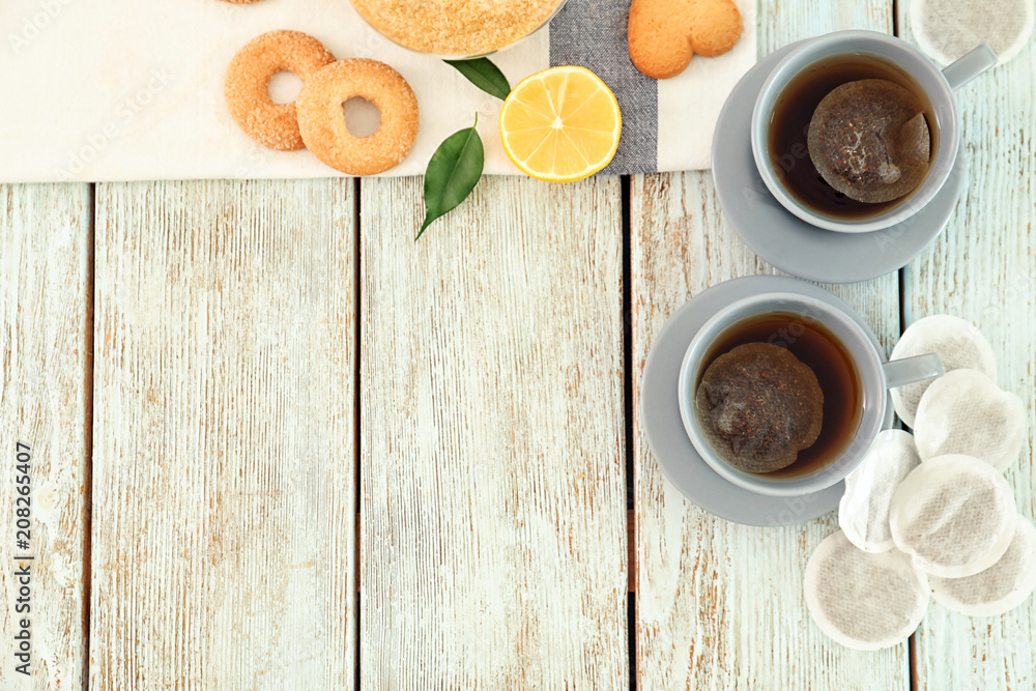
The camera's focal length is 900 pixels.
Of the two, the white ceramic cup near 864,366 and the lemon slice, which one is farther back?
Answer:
The lemon slice.
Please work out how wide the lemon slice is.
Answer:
Roughly 7 centimetres.
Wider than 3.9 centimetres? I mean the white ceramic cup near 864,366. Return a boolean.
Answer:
true
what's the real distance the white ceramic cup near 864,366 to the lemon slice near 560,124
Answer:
Estimated: 20 centimetres.
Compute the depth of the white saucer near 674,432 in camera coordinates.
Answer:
Estimated at 49 centimetres.
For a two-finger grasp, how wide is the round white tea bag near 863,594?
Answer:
My estimate is 7 centimetres.
